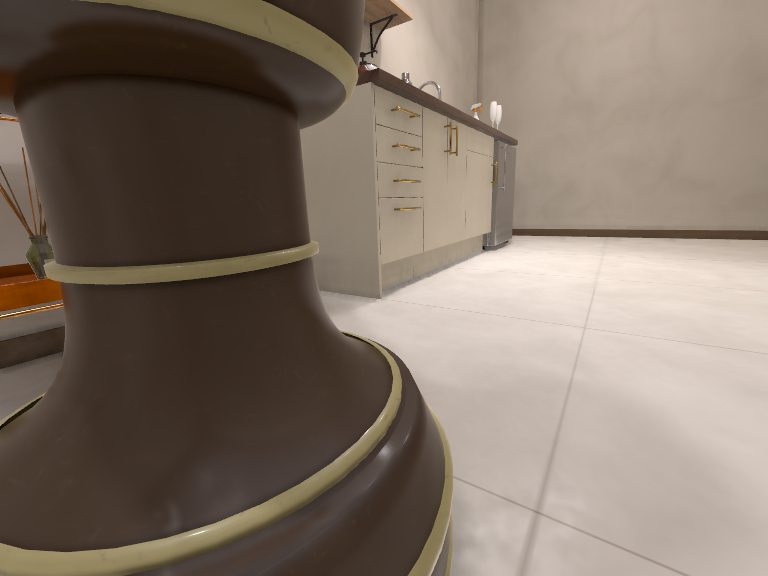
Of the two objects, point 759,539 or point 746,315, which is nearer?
point 759,539

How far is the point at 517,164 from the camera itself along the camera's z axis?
12.248ft

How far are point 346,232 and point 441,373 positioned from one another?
89.7 centimetres

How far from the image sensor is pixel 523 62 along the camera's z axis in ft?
11.46

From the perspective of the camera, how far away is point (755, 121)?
8.927ft

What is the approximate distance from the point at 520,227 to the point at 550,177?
1.913ft

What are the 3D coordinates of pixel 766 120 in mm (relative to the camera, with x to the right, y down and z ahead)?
(2989, -1309, 2689)

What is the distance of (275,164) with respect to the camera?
30.7cm

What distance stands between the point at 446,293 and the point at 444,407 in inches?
36.03

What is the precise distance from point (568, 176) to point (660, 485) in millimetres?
3627

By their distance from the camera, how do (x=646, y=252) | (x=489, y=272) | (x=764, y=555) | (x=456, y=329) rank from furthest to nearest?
(x=646, y=252), (x=489, y=272), (x=456, y=329), (x=764, y=555)

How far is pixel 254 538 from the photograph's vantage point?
0.23m

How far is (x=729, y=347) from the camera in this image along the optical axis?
93.3cm

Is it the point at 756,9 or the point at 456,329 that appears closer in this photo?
the point at 456,329

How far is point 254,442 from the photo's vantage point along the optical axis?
10.72 inches

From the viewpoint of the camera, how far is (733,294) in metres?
1.40

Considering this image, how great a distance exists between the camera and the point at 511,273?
1.95 m

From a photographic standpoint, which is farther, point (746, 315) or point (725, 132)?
point (725, 132)

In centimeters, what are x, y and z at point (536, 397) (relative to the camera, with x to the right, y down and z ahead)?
(32.6, 23.4, 73.6)

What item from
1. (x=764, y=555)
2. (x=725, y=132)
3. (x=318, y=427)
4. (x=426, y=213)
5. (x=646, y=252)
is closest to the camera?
(x=318, y=427)

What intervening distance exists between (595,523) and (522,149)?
12.725 ft

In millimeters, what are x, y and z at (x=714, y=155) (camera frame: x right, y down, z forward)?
(2775, -1113, 2889)

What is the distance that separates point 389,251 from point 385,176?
324 mm
